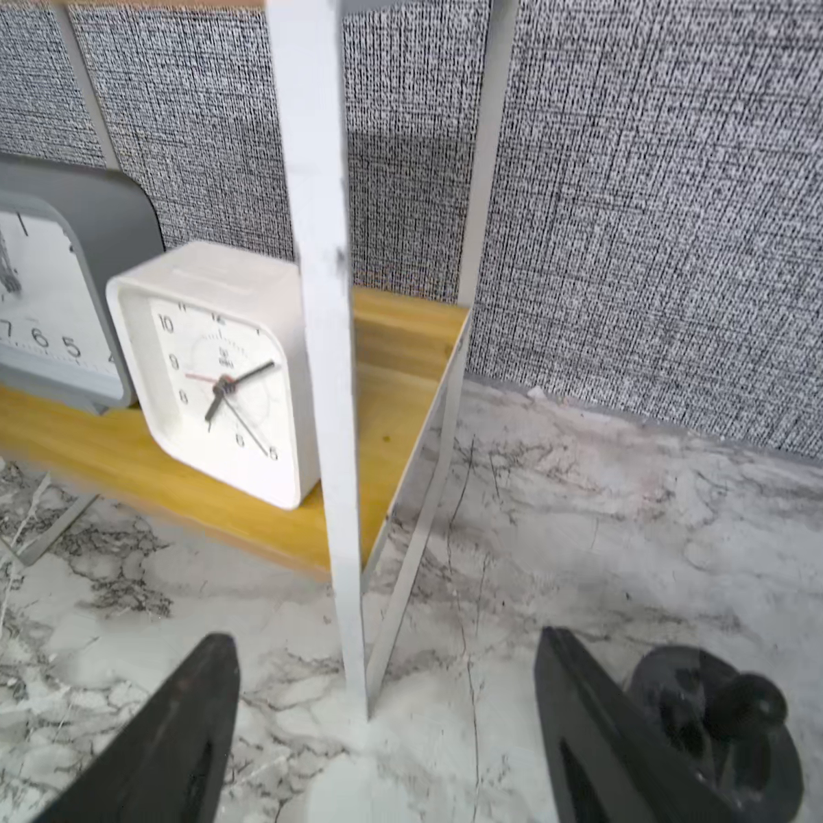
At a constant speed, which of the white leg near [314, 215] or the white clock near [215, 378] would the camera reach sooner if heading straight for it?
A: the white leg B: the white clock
A
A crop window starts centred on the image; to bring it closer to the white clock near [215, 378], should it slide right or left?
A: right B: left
B
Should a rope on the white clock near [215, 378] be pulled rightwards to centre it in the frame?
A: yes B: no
A
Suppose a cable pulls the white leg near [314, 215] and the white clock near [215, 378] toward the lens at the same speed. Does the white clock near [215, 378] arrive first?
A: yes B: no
B
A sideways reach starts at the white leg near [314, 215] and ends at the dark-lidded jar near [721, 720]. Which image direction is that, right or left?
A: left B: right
B
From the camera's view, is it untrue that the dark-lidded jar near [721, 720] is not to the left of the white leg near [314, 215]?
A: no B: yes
A
